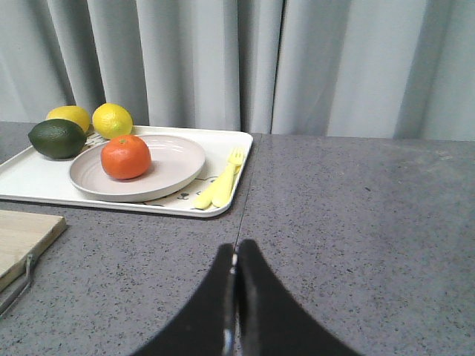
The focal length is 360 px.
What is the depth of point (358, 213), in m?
0.465
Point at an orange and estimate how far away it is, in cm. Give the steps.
Pixel: (126, 159)
Edge pixels: (102, 163), (149, 151)
Apparent size = √((149 − 102)² + (163 − 151)²) = 49 px
Physical size ≈ 6.8 cm
Distance from the camera = focal length × physical size / apparent size = 360 × 6.8 / 49 = 50.0 cm
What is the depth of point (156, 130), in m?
0.710
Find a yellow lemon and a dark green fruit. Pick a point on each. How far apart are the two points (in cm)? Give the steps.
Yellow lemon: pixel (113, 122), depth ≈ 64.0 cm
Dark green fruit: pixel (56, 137), depth ≈ 58.2 cm
Gap in the image plane ≈ 7.6 cm
Depth gap = 64.0 − 58.2 = 5.8 cm
Total distance = √(gap in the image plane² + depth gap²) = √(7.6² + 5.8²) = 9.6 cm
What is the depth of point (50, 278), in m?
0.377
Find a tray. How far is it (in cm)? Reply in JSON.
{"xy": [35, 178], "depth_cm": 56.4}
